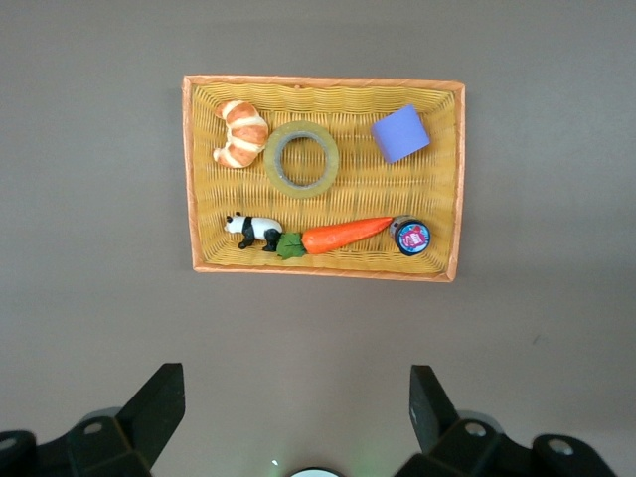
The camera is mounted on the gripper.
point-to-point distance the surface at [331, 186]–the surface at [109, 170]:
14.3 in
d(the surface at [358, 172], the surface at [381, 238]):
4.4 in
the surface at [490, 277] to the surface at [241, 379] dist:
18.0 in
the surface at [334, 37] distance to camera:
22.9 in
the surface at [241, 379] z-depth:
26.6 in
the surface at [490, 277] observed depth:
24.8 in
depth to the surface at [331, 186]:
24.3 in
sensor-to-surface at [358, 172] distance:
24.1 in
